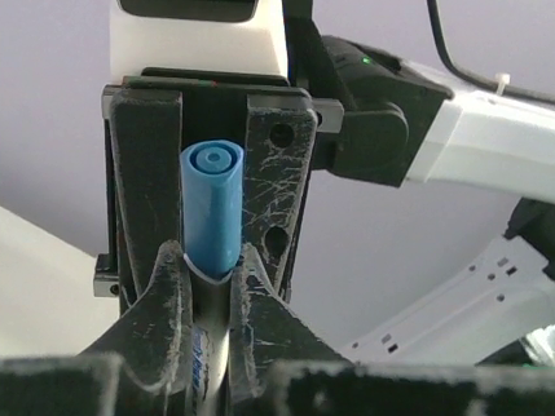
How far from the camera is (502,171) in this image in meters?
0.338

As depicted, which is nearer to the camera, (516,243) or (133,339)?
(133,339)

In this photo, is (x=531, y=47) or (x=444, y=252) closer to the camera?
(x=531, y=47)

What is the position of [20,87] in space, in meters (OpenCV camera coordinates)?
(-0.320, -0.150, 0.656)

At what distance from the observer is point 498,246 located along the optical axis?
44.7cm

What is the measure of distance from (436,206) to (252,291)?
66.1 cm

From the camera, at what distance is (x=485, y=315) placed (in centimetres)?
41.8

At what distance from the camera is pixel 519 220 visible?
1.453 feet

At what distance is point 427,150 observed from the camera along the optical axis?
0.306 metres

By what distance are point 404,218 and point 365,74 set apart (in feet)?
1.588

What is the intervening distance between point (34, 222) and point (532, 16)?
0.662 m

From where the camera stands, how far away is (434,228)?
748 millimetres

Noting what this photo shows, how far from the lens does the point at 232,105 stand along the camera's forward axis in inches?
6.94

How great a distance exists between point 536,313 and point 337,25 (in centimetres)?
38.4

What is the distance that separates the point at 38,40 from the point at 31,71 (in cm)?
3.9

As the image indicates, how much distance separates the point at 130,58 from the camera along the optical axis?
177 millimetres

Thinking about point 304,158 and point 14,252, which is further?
point 14,252

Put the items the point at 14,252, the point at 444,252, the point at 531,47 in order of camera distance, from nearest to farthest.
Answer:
the point at 14,252
the point at 531,47
the point at 444,252

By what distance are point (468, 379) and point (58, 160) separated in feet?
2.377

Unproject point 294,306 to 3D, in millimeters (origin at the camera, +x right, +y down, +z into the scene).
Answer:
(21, 138, 787)

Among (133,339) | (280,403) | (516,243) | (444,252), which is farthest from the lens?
(444,252)

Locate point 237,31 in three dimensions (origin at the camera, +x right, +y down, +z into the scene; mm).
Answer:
(-13, -57, 176)

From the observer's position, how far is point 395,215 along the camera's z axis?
74.0 cm
